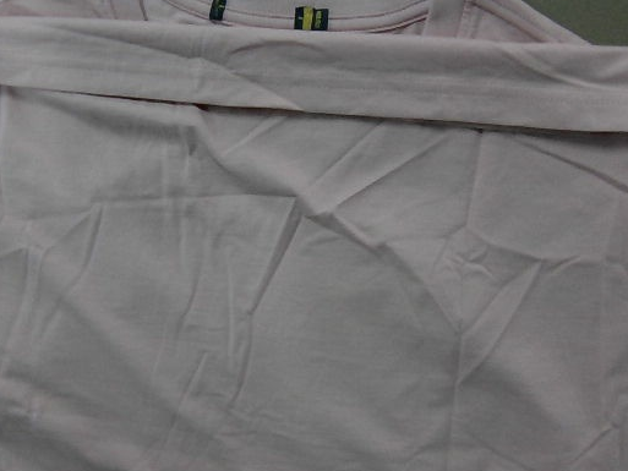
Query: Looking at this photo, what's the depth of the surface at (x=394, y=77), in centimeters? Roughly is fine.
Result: Estimated at 29 centimeters.
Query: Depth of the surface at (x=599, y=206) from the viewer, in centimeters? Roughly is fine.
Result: Roughly 28 centimeters.
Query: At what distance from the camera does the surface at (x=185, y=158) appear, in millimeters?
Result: Looks like 308 millimeters.
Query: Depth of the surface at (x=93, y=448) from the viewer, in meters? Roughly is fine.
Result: Depth: 0.36 meters.
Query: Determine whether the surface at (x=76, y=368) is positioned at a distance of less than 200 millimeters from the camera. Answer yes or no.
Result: No
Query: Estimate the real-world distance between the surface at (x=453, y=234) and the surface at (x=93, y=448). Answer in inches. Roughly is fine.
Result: Around 10 inches, point to point.
